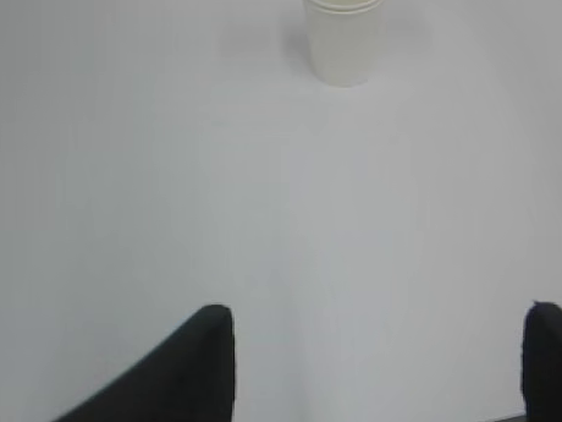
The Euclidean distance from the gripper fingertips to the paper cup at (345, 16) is 14.1 inches.
